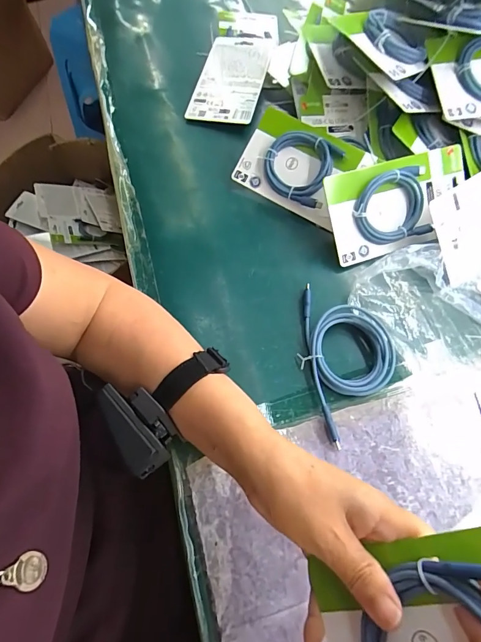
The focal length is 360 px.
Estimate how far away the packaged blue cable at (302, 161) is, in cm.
45.0
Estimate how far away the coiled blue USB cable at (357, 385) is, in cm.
35.5
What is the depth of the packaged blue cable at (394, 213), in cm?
41.4
